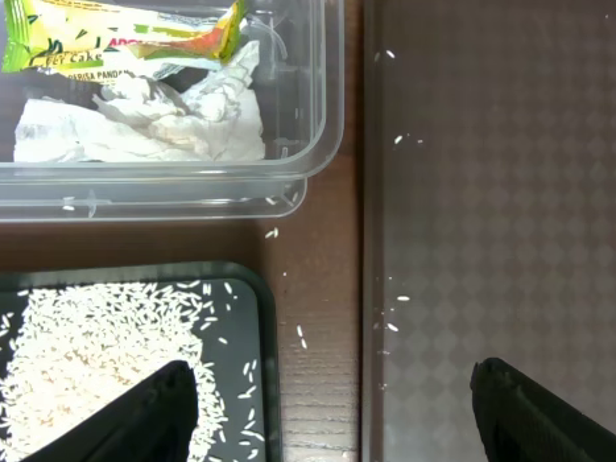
Prompt: Need depth of point <412, 350> from the camera.
Response: 25.1 cm.

Prompt: Is point <463, 206> farther from the camera than point <184, 66>, or is it the other way around?
Response: Point <463, 206>.

Prompt: Does the yellow-green wrapper at <123, 31> lie beyond 10 cm of the camera? True or false?
Response: True.

Prompt: Let me check the distance from point <412, 350> to the yellow-green wrapper at <123, 31>.
Response: 24.3 cm.

Prompt: Looking at this photo, what's the depth of point <470, 93>?
Response: 27.0 cm.

